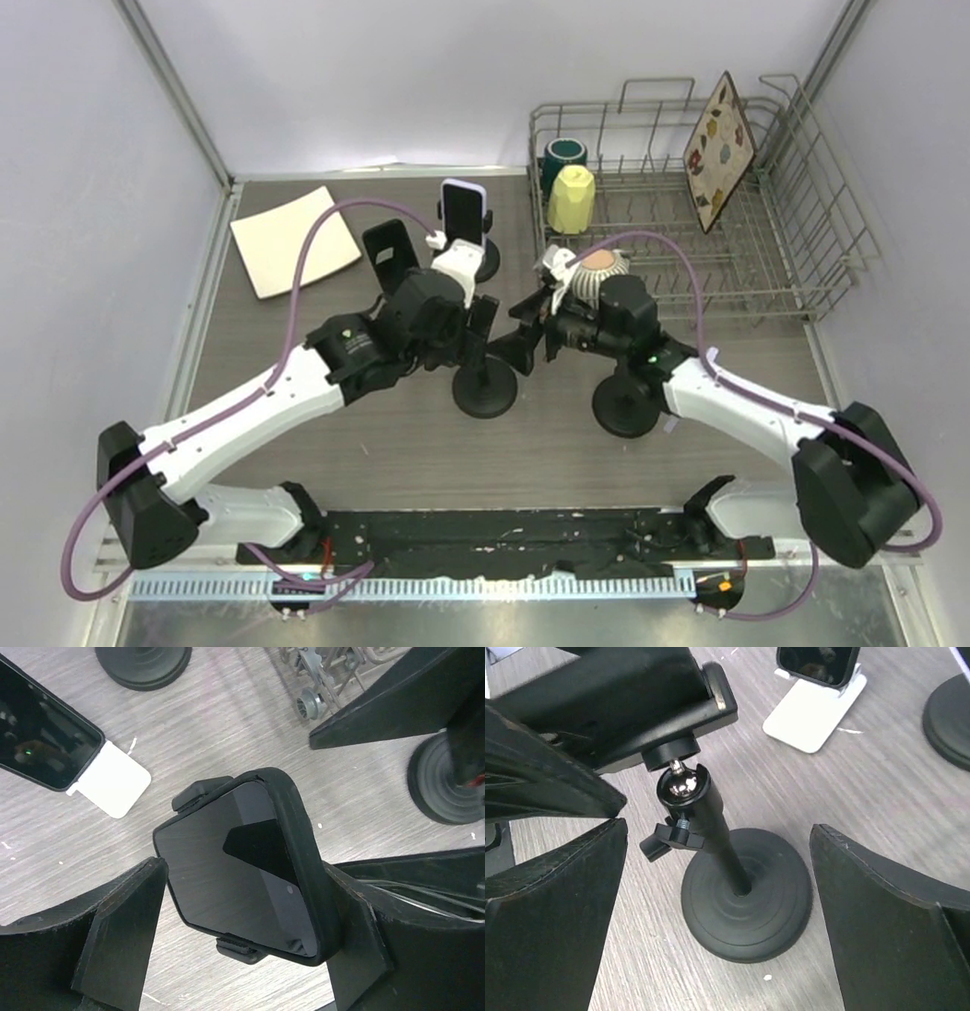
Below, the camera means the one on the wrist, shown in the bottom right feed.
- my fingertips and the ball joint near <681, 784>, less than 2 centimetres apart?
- No.
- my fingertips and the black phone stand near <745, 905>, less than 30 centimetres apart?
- Yes.
